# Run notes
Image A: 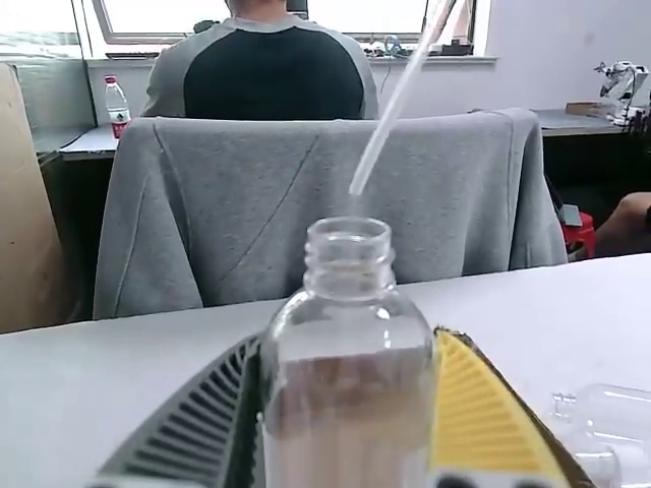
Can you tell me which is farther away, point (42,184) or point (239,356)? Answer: point (42,184)
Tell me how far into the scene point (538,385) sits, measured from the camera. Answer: around 0.36 meters
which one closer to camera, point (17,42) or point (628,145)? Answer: point (17,42)
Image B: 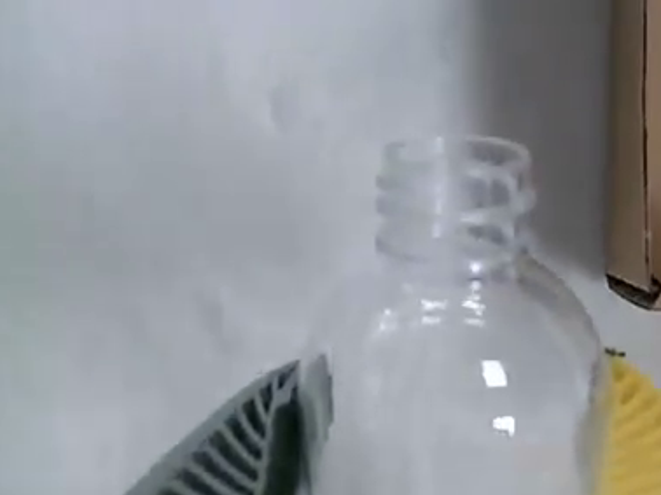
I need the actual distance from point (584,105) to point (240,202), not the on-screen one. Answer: around 0.09 meters
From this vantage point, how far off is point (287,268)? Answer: around 0.21 meters
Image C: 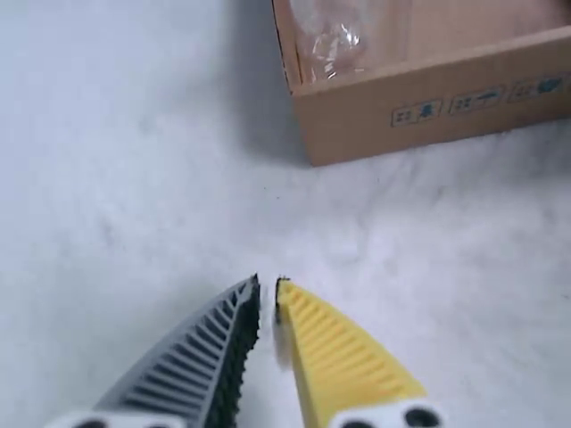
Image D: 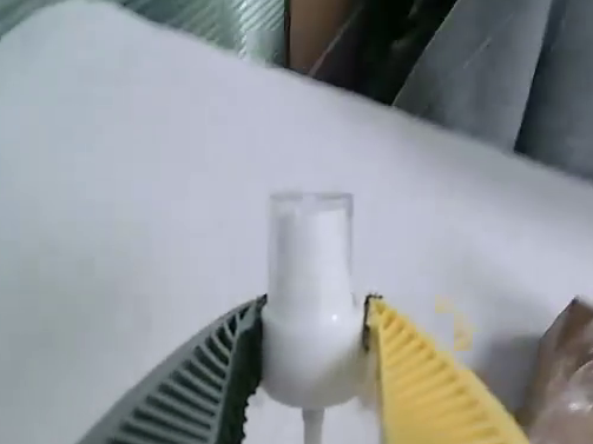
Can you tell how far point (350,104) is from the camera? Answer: around 0.44 meters
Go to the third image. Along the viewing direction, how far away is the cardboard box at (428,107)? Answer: around 0.15 meters
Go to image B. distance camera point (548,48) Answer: around 0.20 meters
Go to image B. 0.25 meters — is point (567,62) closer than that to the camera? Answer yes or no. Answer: yes
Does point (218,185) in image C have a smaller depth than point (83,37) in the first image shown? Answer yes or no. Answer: yes
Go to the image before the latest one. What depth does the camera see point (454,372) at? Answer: around 0.14 meters
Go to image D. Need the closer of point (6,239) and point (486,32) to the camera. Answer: point (6,239)
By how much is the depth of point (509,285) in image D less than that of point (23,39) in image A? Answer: 0.96 meters
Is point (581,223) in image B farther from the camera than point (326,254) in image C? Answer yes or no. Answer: yes
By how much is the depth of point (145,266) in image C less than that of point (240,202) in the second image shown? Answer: 0.03 meters
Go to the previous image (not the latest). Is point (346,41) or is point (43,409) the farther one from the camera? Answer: point (346,41)
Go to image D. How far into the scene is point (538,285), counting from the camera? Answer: around 0.35 meters
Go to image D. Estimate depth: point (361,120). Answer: around 0.43 meters
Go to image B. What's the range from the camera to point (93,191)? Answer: around 0.22 meters
